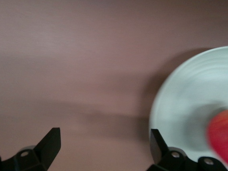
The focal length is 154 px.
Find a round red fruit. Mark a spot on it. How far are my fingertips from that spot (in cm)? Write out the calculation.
Where the fingertips would meet: at (106, 132), depth: about 16.4 cm
Round red fruit: at (227, 135), depth: about 20.1 cm
Ahead = object depth - fingertip depth = 20.1 - 16.4 = 3.7 cm
Right of the fingertips: about 15.7 cm
Down from the fingertips: about 1.8 cm
Straight-line distance = sqrt(ahead^2 + right^2 + down^2) = sqrt(3.7^2 + 15.7^2 + 1.8^2) = 16.2 cm
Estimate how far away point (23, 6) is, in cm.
23.7
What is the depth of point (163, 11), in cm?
23.6
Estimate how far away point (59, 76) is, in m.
0.246
